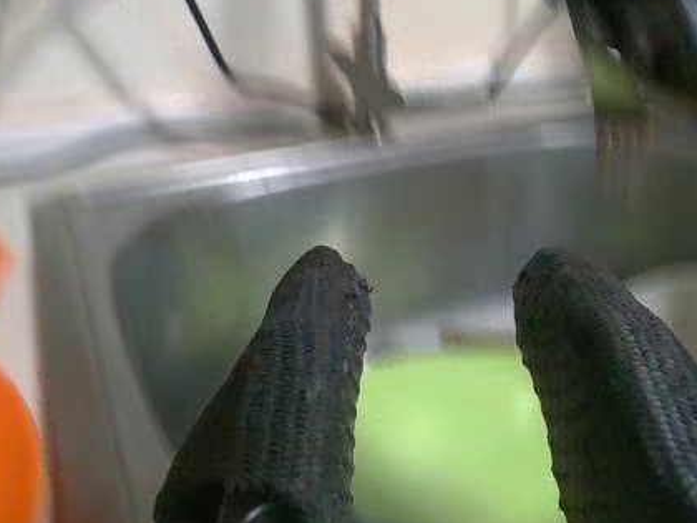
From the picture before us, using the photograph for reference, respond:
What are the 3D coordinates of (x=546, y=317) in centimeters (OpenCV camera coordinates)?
(2.6, 0.8, 8.8)

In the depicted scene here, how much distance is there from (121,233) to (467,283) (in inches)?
12.22

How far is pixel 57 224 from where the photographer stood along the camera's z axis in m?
0.43

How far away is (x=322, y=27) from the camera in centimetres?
57.7

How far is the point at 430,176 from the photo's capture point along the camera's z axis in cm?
55.3

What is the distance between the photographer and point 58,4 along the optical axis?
48.9 cm

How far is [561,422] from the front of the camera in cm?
8.0

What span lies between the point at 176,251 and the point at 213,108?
0.16 metres

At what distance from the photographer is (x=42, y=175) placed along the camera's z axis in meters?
0.51

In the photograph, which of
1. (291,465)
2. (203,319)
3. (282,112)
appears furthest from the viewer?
(282,112)

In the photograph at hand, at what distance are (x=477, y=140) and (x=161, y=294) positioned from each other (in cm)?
29.4

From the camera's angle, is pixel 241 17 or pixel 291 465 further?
pixel 241 17

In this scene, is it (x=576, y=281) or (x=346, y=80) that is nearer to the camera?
(x=576, y=281)

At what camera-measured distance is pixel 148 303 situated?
41.5 centimetres

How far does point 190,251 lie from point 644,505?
421 millimetres

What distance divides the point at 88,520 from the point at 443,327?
0.42 m

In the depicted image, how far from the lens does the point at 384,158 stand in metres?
0.54

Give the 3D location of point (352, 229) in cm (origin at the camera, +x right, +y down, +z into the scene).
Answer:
(0.4, -2.5, 53.6)

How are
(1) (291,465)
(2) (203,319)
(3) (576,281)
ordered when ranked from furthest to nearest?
1. (2) (203,319)
2. (3) (576,281)
3. (1) (291,465)

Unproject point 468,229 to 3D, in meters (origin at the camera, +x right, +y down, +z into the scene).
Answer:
(0.106, -0.027, 0.585)

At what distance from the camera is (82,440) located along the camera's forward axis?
0.795 ft

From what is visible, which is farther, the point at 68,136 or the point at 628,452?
the point at 68,136

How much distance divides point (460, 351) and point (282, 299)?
50.3cm
